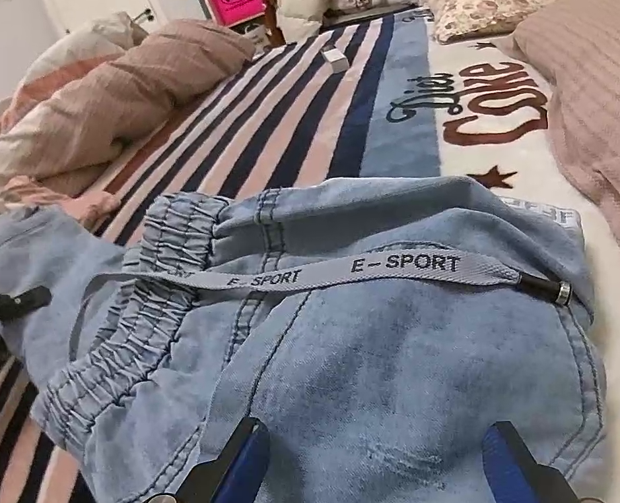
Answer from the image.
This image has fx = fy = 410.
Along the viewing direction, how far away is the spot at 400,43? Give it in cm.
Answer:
66.9 cm.
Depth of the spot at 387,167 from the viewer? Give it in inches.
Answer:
13.0 in.
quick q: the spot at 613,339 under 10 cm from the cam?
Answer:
No.
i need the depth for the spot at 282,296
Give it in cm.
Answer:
16.1 cm.
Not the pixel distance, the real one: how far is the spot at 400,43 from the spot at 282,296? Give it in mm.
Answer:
671 mm.
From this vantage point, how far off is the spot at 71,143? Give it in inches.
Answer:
25.7 in.
